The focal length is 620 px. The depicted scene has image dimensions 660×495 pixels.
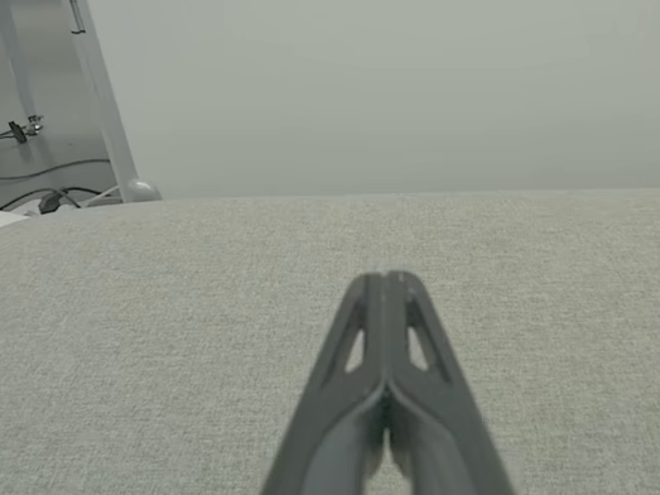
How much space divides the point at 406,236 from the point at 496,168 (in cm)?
32.5

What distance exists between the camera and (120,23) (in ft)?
2.130

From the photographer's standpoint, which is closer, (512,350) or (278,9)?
(512,350)

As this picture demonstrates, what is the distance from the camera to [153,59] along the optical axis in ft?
2.191

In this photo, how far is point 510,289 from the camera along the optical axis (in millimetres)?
341

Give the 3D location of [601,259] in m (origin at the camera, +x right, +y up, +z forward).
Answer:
(0.163, -0.007, 0.360)

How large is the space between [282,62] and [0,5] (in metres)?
1.097

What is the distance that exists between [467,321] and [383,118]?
388mm

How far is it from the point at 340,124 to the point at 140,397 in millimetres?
441

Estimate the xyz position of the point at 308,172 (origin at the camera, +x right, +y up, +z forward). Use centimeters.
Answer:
(-2.4, 8.9, 72.2)

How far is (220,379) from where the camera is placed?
30.9cm

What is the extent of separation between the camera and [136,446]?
28.2 centimetres

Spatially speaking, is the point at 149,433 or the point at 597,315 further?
the point at 597,315

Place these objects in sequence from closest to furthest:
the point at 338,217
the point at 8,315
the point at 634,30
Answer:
the point at 8,315 → the point at 338,217 → the point at 634,30

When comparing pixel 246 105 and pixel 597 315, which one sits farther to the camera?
pixel 246 105

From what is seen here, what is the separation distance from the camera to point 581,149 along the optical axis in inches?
25.66

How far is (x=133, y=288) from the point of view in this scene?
1.253 ft

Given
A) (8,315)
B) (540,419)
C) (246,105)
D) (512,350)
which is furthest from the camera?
(246,105)

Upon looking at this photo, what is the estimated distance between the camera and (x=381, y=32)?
61.0 cm

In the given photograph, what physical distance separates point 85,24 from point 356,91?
0.293 meters

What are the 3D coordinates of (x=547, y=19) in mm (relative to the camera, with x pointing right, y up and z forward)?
(208, 220, 579)

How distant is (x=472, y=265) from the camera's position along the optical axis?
0.364m

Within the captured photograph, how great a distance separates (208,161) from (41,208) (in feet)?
1.922
